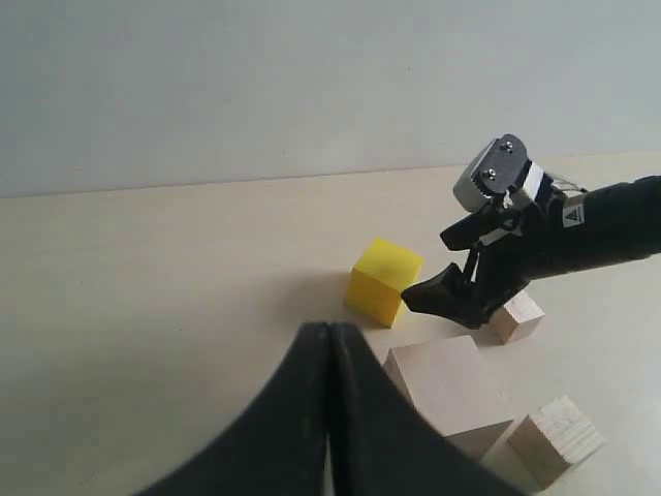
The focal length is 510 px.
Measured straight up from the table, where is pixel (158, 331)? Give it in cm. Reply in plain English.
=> Its height is 0.0 centimeters.
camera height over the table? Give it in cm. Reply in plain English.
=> The camera is at 44.1 centimeters.
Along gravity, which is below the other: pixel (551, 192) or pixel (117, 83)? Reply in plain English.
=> Pixel (117, 83) is lower.
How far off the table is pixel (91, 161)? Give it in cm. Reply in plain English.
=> It's 4.6 centimeters up.
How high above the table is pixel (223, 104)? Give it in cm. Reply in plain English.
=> Its height is 12.0 centimeters.
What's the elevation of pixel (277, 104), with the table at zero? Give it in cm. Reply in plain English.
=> It's 11.8 centimeters up.
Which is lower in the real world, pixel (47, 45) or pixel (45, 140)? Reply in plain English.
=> It's pixel (45, 140).
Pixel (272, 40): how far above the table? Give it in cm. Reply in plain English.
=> It's 20.1 centimeters up.
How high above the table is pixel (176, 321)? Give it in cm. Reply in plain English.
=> It's 0.0 centimeters up.
